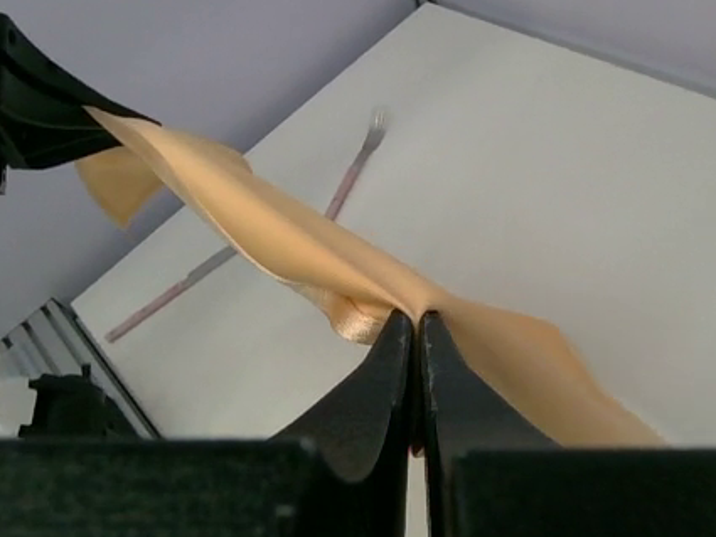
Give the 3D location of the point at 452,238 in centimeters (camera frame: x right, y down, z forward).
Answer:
(10.7, -3.4, 73.8)

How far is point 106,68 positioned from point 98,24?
5.3cm

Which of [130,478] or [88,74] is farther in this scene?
[88,74]

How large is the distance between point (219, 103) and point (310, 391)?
46.5cm

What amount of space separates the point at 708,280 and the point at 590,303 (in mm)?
113

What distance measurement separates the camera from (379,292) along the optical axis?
154 millimetres

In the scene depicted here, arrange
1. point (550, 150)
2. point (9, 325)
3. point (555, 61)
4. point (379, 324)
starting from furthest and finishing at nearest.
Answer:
1. point (9, 325)
2. point (555, 61)
3. point (550, 150)
4. point (379, 324)

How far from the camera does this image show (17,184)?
0.840 m

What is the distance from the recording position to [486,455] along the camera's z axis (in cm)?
3.4

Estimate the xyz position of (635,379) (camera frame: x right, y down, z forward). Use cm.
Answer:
(24.9, 10.0, 57.4)

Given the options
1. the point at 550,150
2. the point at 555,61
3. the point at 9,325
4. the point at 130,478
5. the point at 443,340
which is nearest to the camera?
the point at 130,478

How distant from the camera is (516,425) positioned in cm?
8.1

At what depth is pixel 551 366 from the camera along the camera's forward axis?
0.167 meters

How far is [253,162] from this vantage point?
3.087ft

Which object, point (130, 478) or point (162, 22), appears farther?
point (162, 22)

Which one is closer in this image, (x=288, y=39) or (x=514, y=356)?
(x=514, y=356)

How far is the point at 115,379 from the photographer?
0.809 meters

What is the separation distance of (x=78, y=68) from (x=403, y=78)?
41.5 centimetres

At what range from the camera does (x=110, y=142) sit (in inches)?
16.20

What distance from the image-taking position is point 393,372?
0.101 meters

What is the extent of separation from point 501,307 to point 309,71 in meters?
0.537

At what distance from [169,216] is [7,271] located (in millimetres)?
215

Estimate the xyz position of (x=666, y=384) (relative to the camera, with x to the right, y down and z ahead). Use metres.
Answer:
(0.272, 0.103, 0.561)
